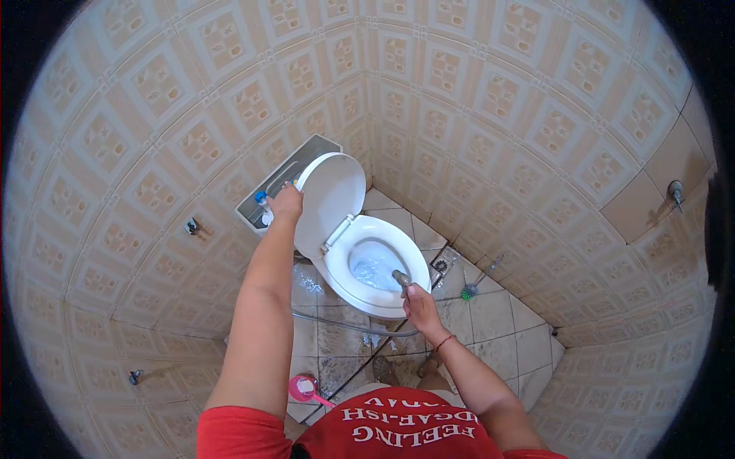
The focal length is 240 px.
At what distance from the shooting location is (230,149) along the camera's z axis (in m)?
0.62

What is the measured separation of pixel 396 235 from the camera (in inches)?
37.98

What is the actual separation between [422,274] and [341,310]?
582 mm

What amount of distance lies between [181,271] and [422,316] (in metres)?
0.88

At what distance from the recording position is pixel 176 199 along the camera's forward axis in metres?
0.55

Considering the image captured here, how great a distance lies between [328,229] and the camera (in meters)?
0.97

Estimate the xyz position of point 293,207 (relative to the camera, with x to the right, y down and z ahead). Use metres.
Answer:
(-0.149, -0.051, 0.488)

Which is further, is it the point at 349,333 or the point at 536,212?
the point at 349,333

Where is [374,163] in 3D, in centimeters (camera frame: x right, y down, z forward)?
(6.7, -40.6, 137.4)

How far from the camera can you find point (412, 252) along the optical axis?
0.95 meters

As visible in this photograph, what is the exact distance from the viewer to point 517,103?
512 millimetres

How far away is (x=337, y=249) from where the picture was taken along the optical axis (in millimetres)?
985

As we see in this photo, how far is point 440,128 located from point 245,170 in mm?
741

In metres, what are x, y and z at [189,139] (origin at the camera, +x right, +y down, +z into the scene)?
(-0.484, -0.256, 0.486)

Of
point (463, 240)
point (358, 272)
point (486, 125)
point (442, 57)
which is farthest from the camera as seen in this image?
point (463, 240)

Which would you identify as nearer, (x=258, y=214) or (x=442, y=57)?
(x=442, y=57)

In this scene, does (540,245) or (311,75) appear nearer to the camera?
(311,75)

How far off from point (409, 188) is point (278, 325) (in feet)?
3.77

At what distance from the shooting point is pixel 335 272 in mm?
964

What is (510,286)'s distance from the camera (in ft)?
4.02

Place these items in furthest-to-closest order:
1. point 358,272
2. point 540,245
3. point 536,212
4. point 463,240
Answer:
point 463,240 → point 358,272 → point 540,245 → point 536,212

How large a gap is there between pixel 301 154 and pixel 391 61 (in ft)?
1.66

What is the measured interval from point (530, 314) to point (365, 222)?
4.098ft
